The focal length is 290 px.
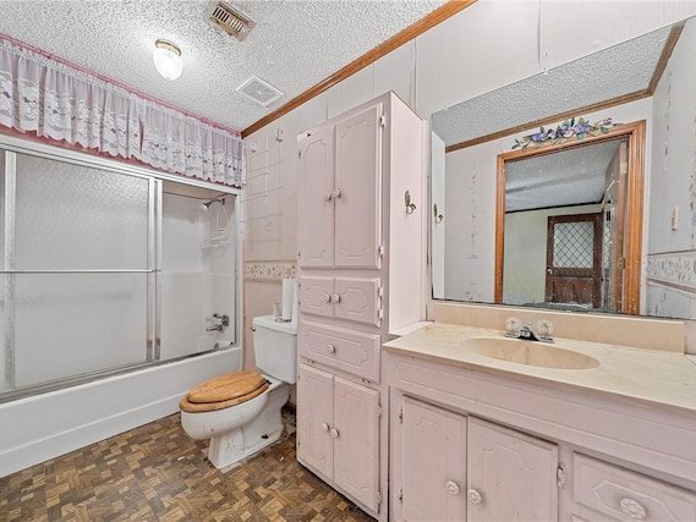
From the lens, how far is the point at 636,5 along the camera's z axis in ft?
3.27

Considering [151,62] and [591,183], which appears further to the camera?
[151,62]

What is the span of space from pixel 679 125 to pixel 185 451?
2721mm

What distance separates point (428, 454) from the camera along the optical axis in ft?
3.27

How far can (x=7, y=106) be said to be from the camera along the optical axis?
5.10ft

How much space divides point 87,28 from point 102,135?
590 mm

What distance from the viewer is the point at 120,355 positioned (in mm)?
2189

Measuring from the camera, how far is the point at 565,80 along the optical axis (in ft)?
3.67

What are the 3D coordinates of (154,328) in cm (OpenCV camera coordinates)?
(-150, 52, 226)

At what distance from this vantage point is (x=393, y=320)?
1.22 meters

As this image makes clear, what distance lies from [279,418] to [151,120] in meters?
2.26

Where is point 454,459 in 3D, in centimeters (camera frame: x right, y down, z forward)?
(35, 65, 94)

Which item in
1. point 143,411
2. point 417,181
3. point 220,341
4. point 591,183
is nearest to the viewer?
point 591,183

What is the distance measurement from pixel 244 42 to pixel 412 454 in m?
2.13

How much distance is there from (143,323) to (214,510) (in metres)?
1.51

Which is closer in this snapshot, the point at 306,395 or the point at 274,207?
the point at 306,395

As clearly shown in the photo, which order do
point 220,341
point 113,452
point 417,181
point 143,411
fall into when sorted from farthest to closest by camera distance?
point 220,341, point 143,411, point 113,452, point 417,181

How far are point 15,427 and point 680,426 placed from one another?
2745mm

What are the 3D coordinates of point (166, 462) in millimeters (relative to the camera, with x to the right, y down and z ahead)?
(-1013, 1134, 1629)

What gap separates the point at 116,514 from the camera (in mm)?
1296

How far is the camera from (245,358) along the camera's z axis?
2.57 metres

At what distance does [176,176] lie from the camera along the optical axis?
2.28m

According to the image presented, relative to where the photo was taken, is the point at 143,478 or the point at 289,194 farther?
the point at 289,194
